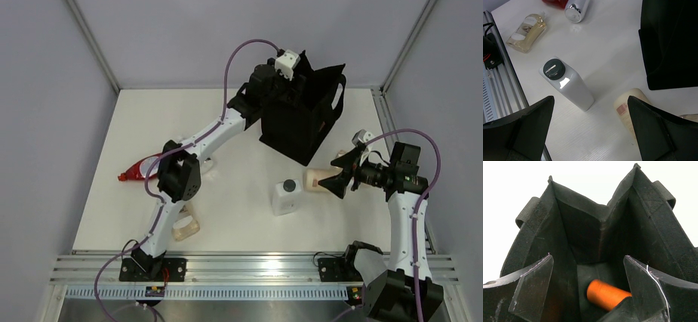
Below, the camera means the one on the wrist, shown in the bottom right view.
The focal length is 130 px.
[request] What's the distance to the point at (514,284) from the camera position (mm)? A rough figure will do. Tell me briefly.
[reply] 75 mm.
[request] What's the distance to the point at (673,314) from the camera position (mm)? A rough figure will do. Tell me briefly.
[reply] 66 mm.
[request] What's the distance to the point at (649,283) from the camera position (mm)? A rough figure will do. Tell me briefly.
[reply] 88 mm.
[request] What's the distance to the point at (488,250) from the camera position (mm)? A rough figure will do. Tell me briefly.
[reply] 340 mm.
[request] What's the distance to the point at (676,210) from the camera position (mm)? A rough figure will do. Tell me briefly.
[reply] 511 mm.
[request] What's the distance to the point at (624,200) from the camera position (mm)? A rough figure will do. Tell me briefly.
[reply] 224 mm.
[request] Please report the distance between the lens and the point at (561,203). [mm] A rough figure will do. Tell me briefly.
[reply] 206 mm from the camera.
